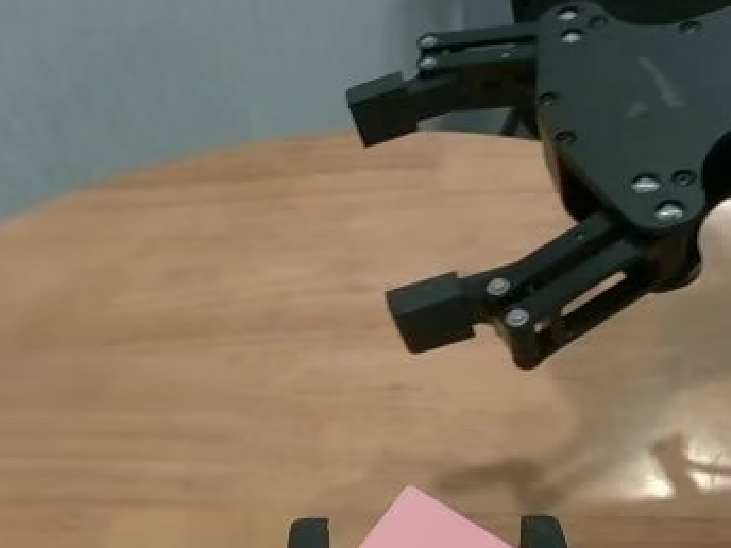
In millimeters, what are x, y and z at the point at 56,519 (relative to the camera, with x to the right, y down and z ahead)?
(-116, 92, 309)

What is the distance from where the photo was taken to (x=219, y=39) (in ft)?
2.44

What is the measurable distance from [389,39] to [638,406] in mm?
866

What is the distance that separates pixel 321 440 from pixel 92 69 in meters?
0.40

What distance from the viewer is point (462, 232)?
0.39 metres

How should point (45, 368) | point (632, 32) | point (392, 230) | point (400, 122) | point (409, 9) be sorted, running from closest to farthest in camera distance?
point (632, 32), point (400, 122), point (45, 368), point (392, 230), point (409, 9)

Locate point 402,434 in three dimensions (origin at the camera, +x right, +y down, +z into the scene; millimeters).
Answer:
(14, 60, 311)

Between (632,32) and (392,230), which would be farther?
(392,230)

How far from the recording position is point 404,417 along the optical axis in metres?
0.32

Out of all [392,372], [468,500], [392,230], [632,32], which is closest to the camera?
[632,32]

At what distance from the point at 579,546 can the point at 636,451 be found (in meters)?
0.04

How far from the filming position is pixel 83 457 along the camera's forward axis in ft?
1.08

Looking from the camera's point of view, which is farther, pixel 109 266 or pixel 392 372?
pixel 109 266

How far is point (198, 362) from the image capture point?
35.6 centimetres

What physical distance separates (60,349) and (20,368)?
19mm

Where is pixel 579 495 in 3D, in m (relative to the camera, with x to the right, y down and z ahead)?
(0.073, 0.076, 0.280)

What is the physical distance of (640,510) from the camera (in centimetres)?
27.2

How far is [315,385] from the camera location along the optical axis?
33.6 cm

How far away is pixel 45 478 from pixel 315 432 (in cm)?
10.9

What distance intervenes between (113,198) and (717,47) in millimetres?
331

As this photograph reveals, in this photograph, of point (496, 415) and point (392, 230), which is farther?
point (392, 230)

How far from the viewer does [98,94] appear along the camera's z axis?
2.008 feet

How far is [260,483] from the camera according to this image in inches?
12.03
